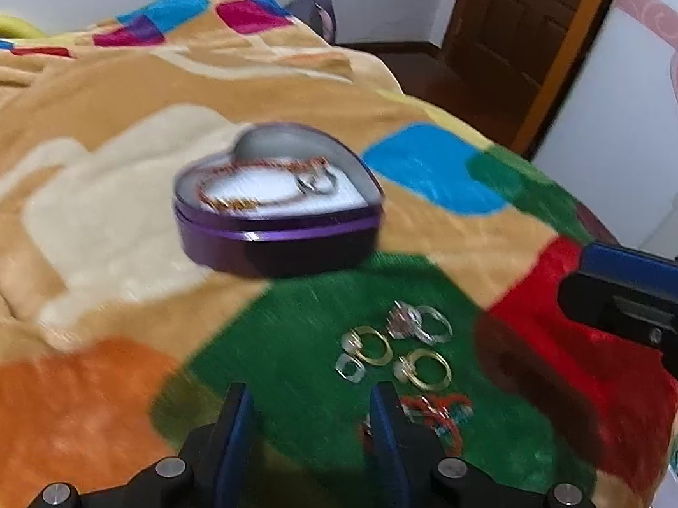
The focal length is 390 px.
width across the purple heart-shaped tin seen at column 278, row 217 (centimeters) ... 9.6
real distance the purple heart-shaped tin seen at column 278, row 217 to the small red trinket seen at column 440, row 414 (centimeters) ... 10.6
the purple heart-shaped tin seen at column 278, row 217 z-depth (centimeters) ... 16.2
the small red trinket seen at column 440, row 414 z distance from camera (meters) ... 0.148
